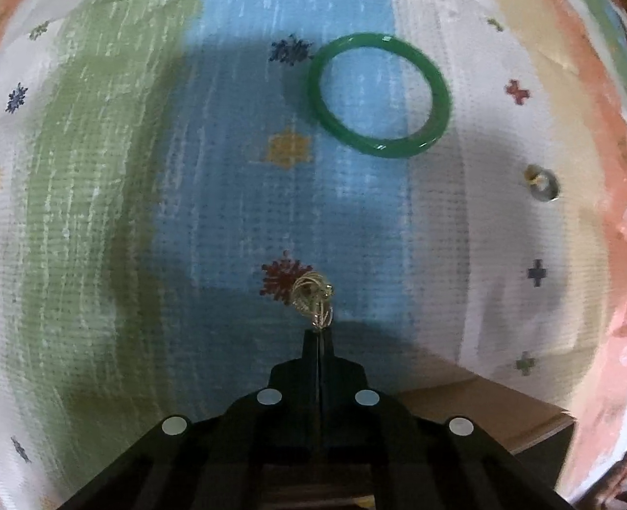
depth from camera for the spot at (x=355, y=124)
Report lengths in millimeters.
131 millimetres
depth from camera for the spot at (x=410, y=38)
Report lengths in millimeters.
133 millimetres
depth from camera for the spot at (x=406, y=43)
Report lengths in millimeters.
133 millimetres
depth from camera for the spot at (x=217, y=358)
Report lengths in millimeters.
120 millimetres
